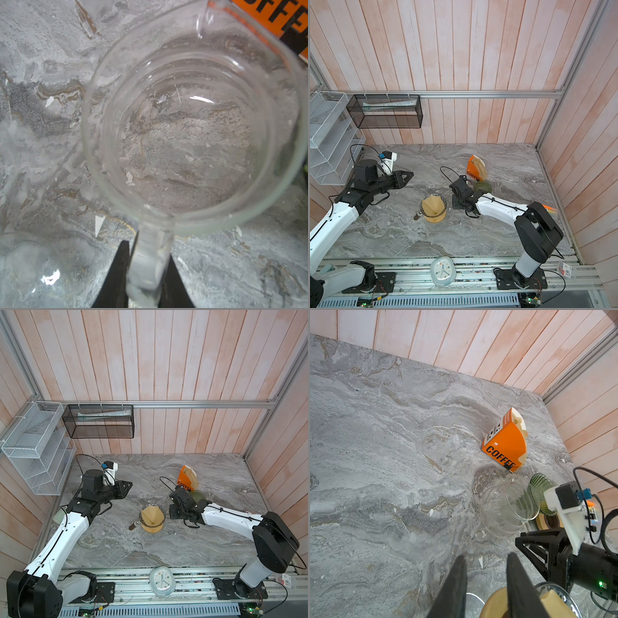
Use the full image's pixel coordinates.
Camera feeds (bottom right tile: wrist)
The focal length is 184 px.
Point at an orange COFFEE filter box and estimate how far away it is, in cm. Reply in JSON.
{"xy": [506, 442], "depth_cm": 44.9}
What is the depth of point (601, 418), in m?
0.729
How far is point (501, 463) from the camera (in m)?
0.501
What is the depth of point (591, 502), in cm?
27.8
